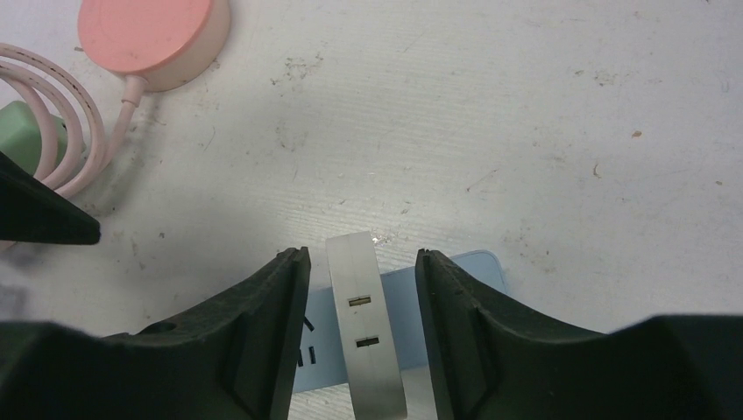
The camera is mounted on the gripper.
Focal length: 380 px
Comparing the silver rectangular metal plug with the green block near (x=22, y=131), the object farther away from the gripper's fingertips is the green block.
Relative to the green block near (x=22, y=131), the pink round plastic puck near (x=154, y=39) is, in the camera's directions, 69 millimetres to the right, 63 millimetres up and 18 millimetres forward.
